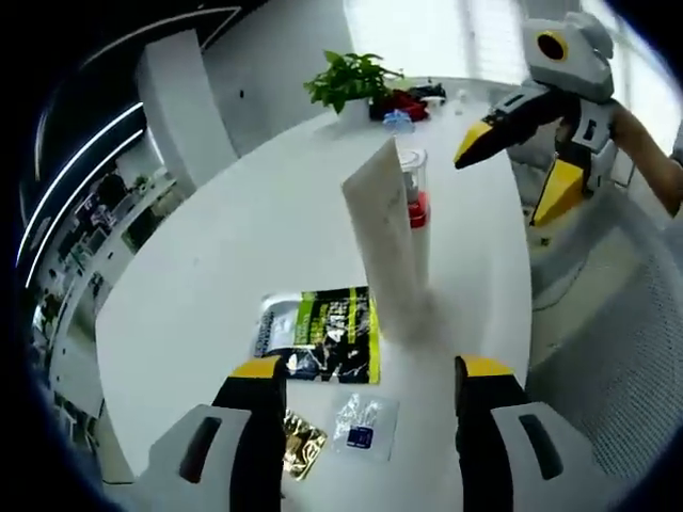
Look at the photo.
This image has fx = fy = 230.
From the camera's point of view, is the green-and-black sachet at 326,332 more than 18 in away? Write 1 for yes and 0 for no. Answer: 0
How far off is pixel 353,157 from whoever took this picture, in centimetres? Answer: 58 cm
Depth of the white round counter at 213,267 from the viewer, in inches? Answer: 15 in
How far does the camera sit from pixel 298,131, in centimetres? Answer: 103 cm
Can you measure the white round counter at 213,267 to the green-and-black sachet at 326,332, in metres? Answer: 0.29 m
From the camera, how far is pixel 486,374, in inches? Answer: 3 in
